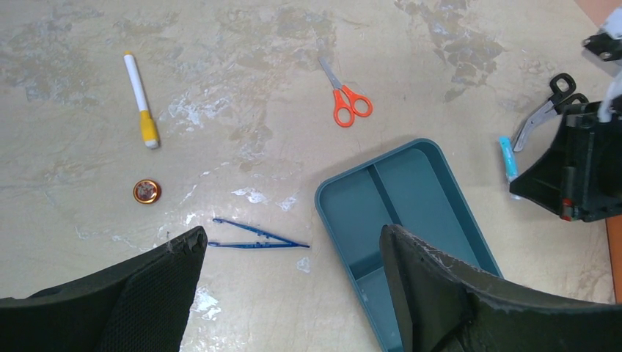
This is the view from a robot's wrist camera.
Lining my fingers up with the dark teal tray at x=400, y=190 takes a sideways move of 10.8 cm right.
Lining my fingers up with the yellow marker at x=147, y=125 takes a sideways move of 17.2 cm left.
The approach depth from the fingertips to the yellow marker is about 18.7 cm.
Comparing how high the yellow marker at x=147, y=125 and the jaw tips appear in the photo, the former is higher.
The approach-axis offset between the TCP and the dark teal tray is 15.8 cm.
